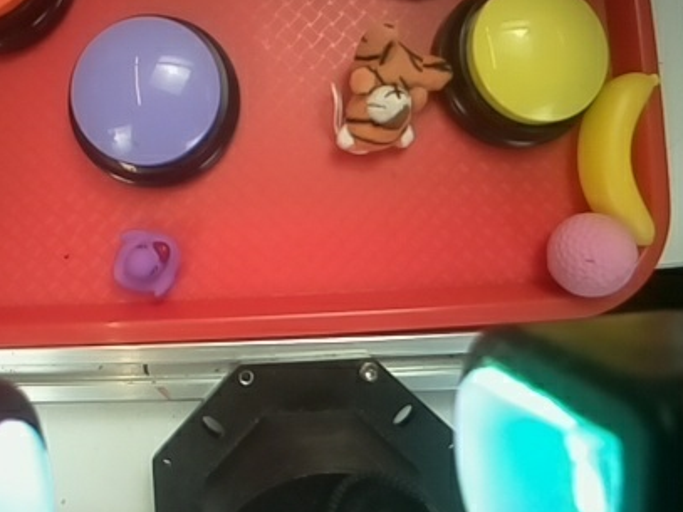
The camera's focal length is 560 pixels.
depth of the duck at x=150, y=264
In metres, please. Maybe 0.255 m.
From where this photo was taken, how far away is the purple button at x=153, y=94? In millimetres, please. Close to 240 mm.
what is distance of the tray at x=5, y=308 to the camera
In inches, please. Somewhere near 10.3 in.
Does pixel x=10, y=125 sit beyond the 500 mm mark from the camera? Nope.
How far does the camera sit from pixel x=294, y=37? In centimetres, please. Maybe 28.3 cm.
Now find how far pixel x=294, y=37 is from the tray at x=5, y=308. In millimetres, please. Around 205 mm, point to point.
